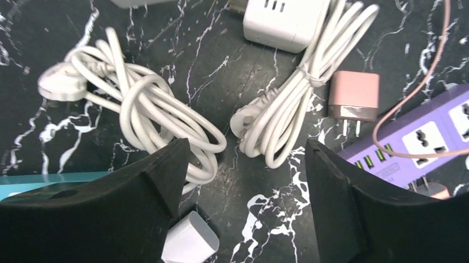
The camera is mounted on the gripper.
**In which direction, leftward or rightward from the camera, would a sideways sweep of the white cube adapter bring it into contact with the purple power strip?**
Rightward

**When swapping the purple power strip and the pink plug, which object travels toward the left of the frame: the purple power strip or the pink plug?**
The purple power strip

